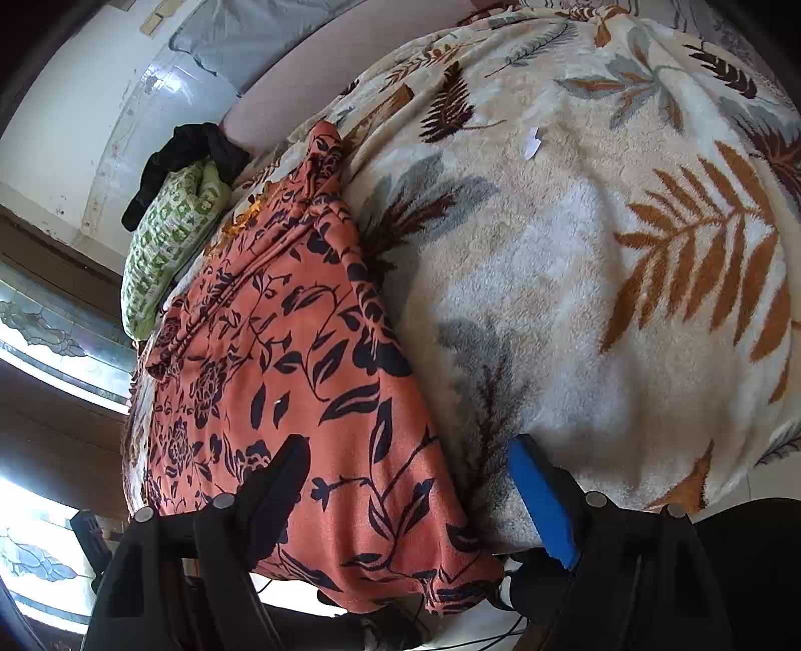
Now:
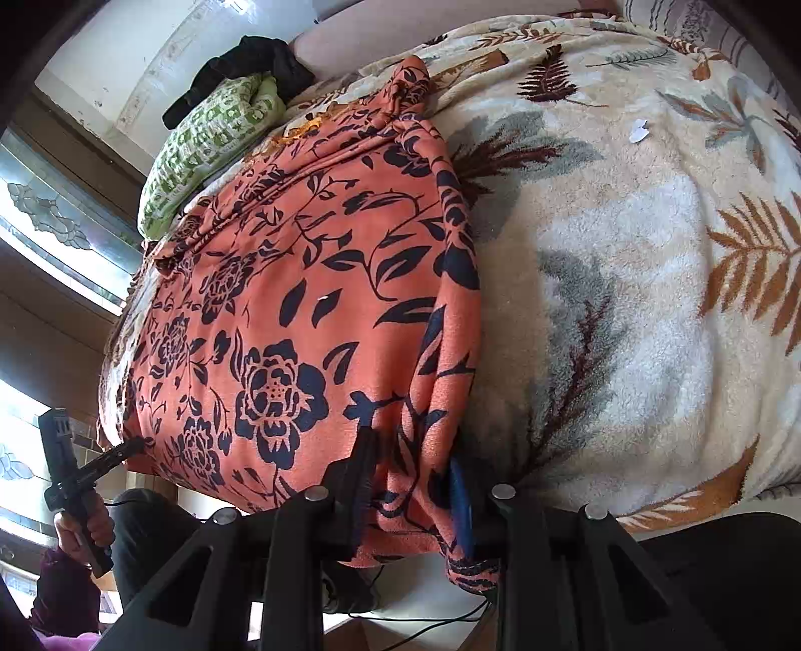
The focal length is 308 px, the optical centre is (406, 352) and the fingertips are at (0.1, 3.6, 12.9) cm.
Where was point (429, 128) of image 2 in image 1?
[338, 211]
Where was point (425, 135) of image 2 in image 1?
[335, 220]
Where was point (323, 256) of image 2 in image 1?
[274, 360]
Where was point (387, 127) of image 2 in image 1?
[305, 215]
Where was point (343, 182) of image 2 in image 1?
[280, 278]
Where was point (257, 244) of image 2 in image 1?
[225, 348]
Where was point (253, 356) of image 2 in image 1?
[239, 457]
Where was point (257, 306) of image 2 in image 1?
[233, 411]
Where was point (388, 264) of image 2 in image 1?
[320, 366]
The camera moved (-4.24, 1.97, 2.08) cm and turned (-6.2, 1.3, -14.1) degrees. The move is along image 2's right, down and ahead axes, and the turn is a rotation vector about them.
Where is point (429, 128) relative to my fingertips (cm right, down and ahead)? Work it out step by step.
Match in image 1: (338, 211)
Lens distortion: too large to triangulate
Estimated depth ≈ 17.3 cm
Right of the camera ≈ 1.6 cm
Down from the camera ≈ -15.7 cm
Offset = (right, down, depth) - fingertips = (1.6, -15.7, 17.3) - (0.1, 3.6, 12.9) = (1.5, -19.3, 4.4) cm
Between the fingers? no
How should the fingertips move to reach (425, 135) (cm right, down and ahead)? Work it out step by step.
Match in image 1: (335, 220)
Lens distortion: too large to triangulate
Estimated depth ≈ 17.0 cm
Right of the camera ≈ 1.3 cm
Down from the camera ≈ -14.7 cm
Offset = (right, down, depth) - fingertips = (1.3, -14.7, 17.0) - (0.1, 3.6, 12.9) = (1.2, -18.3, 4.1) cm
Between the fingers? no
